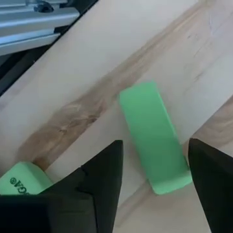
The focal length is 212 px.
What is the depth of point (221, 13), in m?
0.120
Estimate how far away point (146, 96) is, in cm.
10.2
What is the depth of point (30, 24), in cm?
11.0
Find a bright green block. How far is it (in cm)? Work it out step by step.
Position in the image: (153, 137)
Opposite edges: (133, 85), (175, 190)
Apparent size = sqrt((175 - 133)^2 + (190 - 85)^2) = 113 px
Actual size ≈ 5.4 cm
Depth = focal length * actual size / apparent size = 212 * 5.4 / 113 = 10.1 cm
